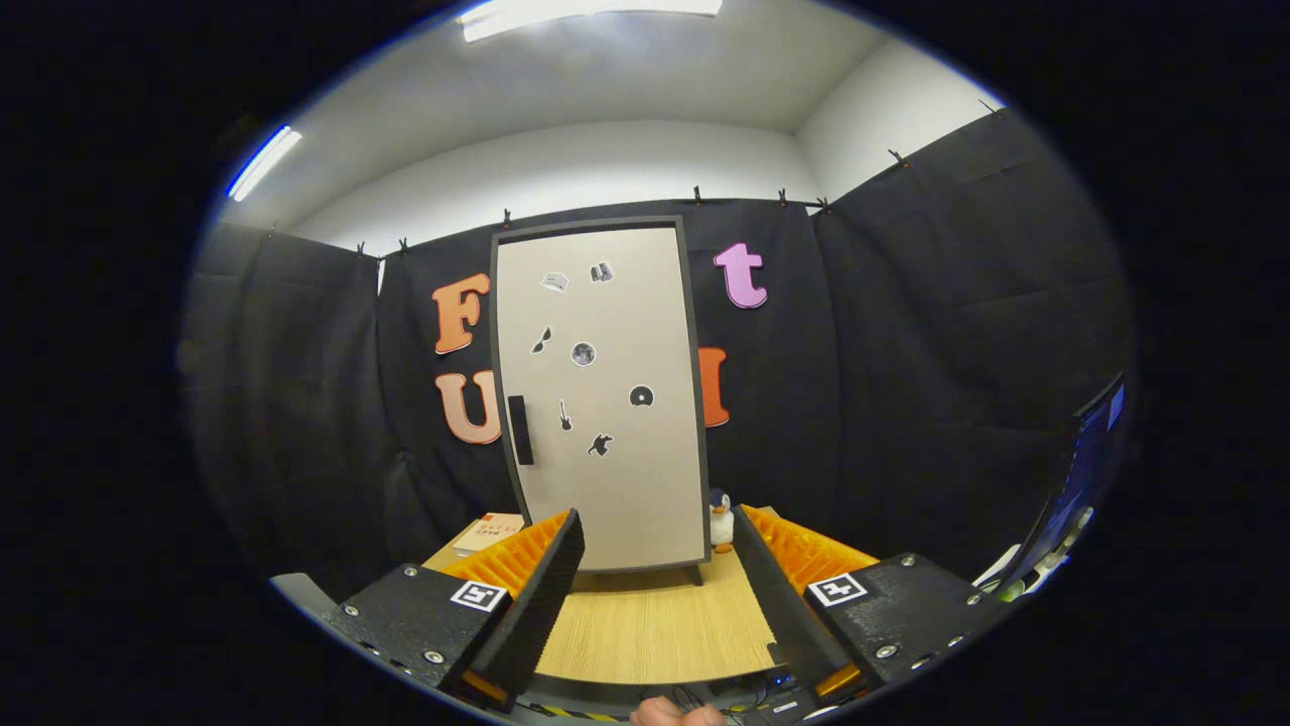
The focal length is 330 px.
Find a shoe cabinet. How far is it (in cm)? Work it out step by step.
Location: (600, 393)
Edges: (500, 412), (700, 396)
Size in the image = √((700 - 500)² + (412 - 396)²) = 201 px
Real size ≈ 31.0 cm
Distance = focal length × real size / size in the image = 330 × 31.0 / 201 = 50.9 cm
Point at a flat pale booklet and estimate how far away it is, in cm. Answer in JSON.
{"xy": [489, 532], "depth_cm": 73.1}
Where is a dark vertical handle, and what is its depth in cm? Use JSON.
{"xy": [520, 430], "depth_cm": 46.9}
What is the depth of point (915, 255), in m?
0.732
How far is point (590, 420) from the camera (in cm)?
48.6
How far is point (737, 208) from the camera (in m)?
1.111
